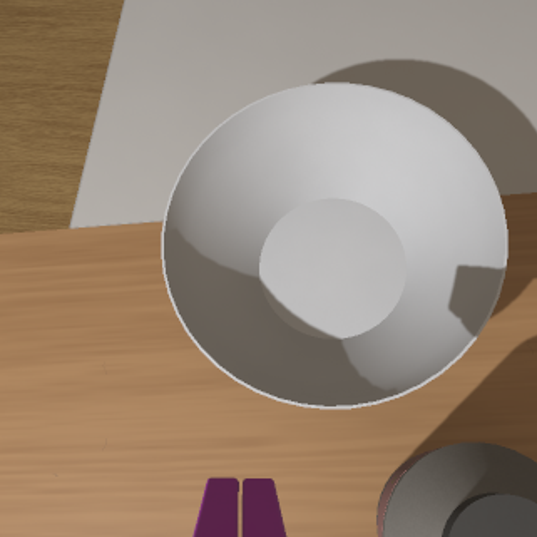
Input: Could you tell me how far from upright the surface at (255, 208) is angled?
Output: 39°
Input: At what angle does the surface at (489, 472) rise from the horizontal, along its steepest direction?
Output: 56°
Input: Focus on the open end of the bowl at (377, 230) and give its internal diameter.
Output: 131 mm
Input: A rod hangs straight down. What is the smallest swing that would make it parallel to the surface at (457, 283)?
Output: 35°
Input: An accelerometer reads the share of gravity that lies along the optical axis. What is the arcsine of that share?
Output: 72°
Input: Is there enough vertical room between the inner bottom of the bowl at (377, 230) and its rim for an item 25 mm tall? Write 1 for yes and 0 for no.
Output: 1
